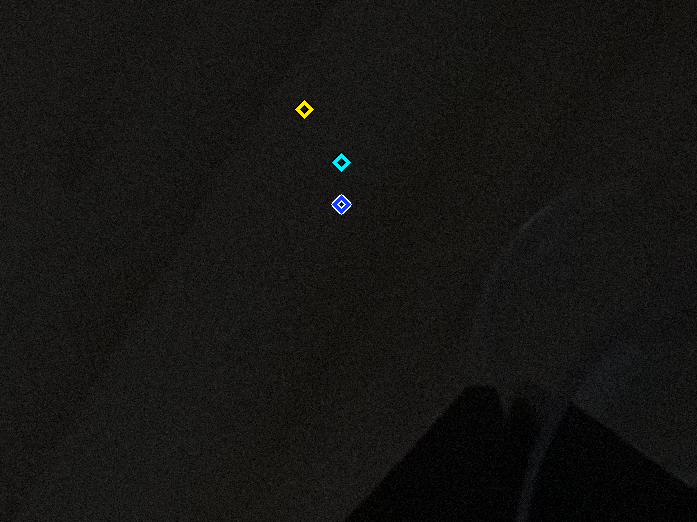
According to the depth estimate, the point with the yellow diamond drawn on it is 7 inches from the camera.
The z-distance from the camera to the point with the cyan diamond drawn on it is 7 inches.
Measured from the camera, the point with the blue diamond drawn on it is 7 inches away.
